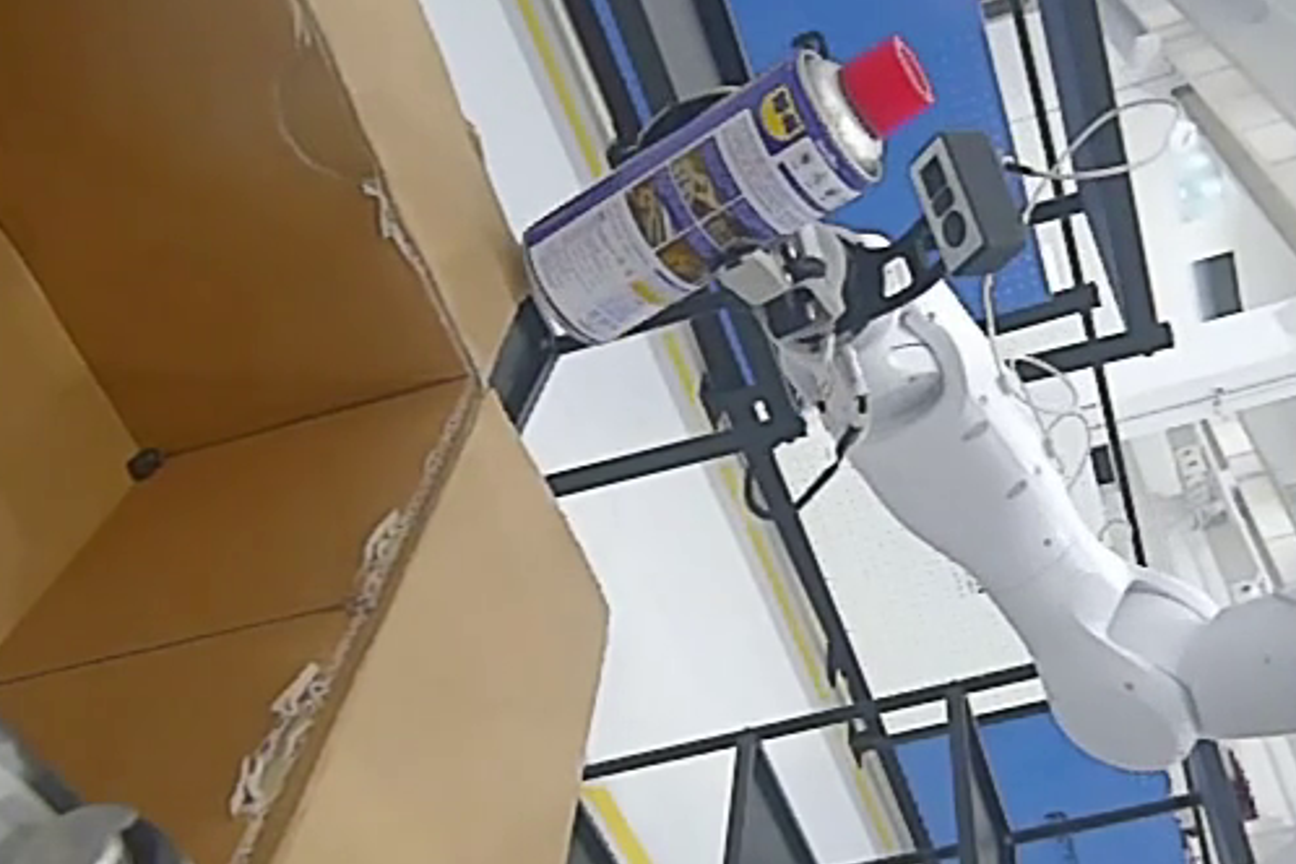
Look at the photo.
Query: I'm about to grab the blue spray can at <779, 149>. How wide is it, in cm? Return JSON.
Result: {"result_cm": 6}
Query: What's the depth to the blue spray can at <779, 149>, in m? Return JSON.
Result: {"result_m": 0.54}
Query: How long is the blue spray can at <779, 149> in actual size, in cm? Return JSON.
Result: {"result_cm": 20}
